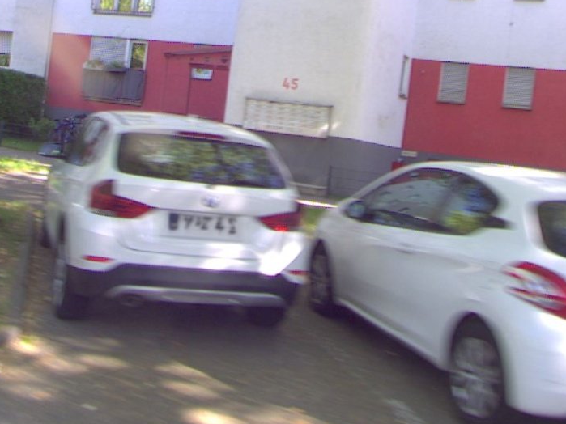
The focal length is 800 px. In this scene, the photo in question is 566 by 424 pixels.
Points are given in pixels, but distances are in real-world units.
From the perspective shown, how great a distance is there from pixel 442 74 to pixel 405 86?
1043 mm

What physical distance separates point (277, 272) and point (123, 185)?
1204 millimetres

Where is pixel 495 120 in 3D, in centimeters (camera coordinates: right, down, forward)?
(559, -234, 2127)

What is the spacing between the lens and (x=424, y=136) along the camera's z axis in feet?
72.0

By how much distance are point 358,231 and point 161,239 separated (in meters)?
1.82

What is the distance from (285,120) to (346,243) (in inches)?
484

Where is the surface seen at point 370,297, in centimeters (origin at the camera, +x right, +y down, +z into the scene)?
(65, 61, 608)

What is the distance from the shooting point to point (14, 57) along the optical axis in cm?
2682

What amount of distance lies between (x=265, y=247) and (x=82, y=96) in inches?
855

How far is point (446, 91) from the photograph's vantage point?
21.7m

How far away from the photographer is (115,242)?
521 cm

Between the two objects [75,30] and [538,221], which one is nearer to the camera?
[538,221]

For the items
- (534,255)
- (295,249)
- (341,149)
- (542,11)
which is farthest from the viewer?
(542,11)

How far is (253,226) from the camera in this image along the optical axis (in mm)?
5583

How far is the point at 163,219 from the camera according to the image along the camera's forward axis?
17.5ft

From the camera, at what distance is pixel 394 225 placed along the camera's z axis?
6.22m

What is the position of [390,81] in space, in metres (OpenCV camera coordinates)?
(2.69, -3.17, 20.09)

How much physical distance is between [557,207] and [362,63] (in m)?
13.9

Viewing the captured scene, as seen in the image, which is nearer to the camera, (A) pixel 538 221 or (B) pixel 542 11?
(A) pixel 538 221

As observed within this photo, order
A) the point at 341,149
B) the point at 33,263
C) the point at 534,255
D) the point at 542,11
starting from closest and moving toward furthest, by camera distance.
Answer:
the point at 534,255, the point at 33,263, the point at 341,149, the point at 542,11

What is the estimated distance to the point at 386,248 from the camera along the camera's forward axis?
589 cm

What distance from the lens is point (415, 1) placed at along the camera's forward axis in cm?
2152

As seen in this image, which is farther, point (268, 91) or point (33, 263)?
point (268, 91)
